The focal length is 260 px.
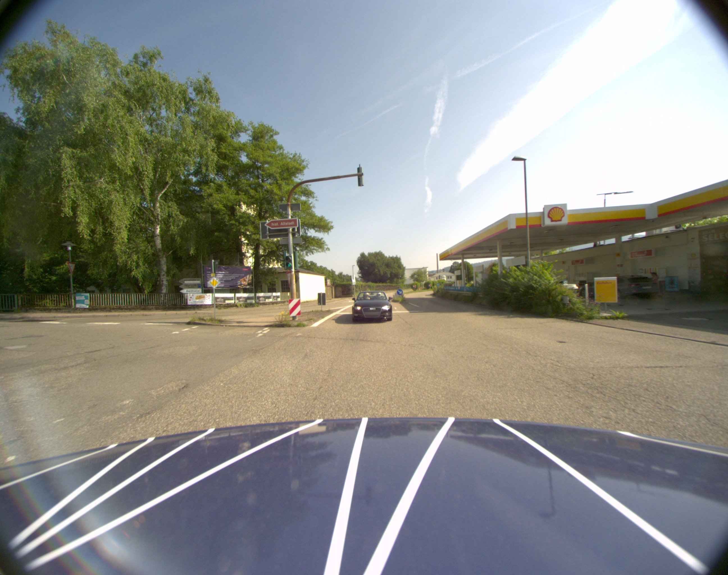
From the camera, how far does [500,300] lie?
572 inches

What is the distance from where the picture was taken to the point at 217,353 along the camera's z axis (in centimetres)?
692

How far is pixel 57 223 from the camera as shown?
14.6 metres

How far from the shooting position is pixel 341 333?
951 centimetres

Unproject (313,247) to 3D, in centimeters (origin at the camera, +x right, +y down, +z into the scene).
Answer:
(-405, -336, 1996)

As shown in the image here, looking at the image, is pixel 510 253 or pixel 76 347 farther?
pixel 510 253

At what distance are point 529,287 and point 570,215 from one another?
5559mm

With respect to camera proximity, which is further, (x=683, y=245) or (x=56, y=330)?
(x=683, y=245)

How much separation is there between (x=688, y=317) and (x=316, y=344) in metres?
14.8

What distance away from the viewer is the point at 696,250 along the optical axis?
1491 centimetres

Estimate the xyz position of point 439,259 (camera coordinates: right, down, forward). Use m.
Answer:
(9.68, -4.02, 33.38)

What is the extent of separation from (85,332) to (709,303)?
29116 mm

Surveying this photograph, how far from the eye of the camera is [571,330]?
8.87 m

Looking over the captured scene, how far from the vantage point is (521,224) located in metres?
14.5

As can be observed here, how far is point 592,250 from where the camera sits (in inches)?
871

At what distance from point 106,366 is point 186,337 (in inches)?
126

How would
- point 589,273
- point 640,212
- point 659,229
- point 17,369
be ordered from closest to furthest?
1. point 17,369
2. point 640,212
3. point 659,229
4. point 589,273

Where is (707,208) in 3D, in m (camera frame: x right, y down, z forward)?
(15.55, -3.73, 11.62)

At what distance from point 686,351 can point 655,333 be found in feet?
8.02

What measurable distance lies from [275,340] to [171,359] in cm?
280

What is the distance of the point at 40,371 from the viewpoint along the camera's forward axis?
17.8 feet

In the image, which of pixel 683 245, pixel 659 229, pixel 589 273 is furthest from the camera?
pixel 589 273

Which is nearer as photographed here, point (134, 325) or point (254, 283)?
point (134, 325)
